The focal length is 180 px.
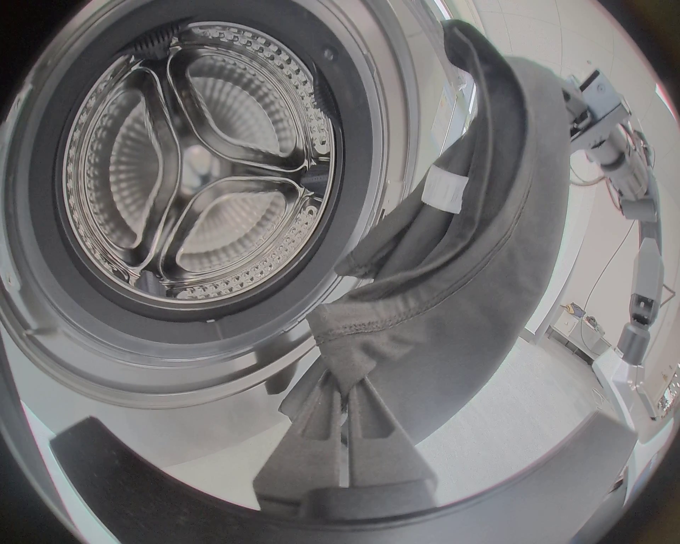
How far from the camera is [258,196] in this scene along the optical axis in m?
0.391

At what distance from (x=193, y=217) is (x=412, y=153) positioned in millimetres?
406

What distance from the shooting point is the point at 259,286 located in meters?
0.240

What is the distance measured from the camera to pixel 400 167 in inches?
8.41

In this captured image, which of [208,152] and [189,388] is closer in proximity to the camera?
[189,388]

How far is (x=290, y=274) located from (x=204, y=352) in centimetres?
14.4

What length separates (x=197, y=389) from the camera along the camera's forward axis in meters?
0.145

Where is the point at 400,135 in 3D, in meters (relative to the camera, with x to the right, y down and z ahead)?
(0.074, -0.164, 0.185)

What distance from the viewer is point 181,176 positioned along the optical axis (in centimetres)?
24.1

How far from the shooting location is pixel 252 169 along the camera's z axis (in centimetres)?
33.8

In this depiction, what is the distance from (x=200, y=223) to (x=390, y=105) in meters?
0.394

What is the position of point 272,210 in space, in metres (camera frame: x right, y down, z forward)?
(-0.167, -0.154, 0.438)

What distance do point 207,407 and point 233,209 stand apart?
0.373 metres

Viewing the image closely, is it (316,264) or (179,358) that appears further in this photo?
(316,264)

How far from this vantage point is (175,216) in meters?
0.273

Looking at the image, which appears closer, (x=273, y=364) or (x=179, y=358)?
(x=179, y=358)

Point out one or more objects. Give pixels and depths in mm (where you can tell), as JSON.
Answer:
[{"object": "steel drum", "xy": [191, 176], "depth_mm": 254}, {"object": "white label", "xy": [445, 191]}, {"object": "garment", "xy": [459, 284]}]

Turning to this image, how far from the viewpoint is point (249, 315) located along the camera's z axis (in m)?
0.201
